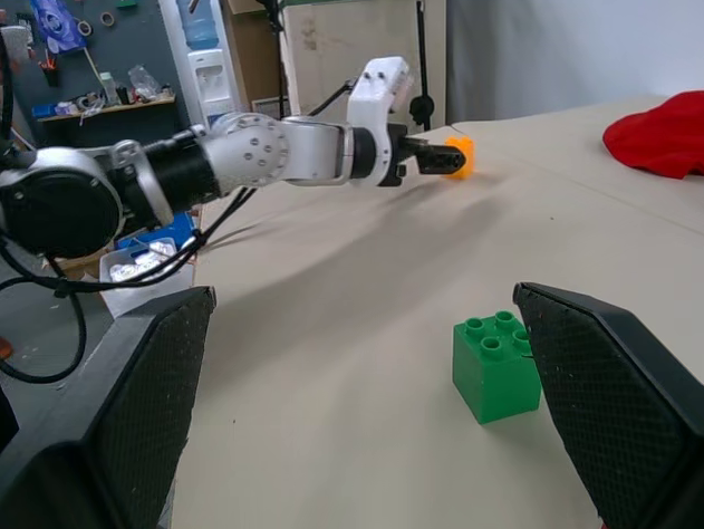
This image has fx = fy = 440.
Please compute the straight-line distance between the point at (317, 253) and the point at (461, 167).
a. 20.8 cm b. 14.7 cm c. 10.4 cm d. 7.4 cm
Answer: a
how far is the point at (379, 412) from the point at (327, 336) in real life
a. 13.3 cm b. 24.5 cm c. 7.2 cm
Answer: c
Is the point at (379, 412) in excess of 30 cm from the lens?
a. No b. Yes
Answer: a
What is the Euclidean distance between the point at (399, 180) and the point at (611, 314)?
a. 24.4 cm b. 9.7 cm c. 38.7 cm d. 15.4 cm
Answer: c
Given the point at (611, 314) and the point at (317, 253), return the one closer to the camera.
a. the point at (317, 253) b. the point at (611, 314)
Answer: b
Camera distance of the point at (399, 180)?
a. 28.1 cm b. 45.0 cm
Answer: b
Given the point at (497, 354) and the point at (327, 336), return the one closer to the camera.
a. the point at (497, 354) b. the point at (327, 336)
Answer: a
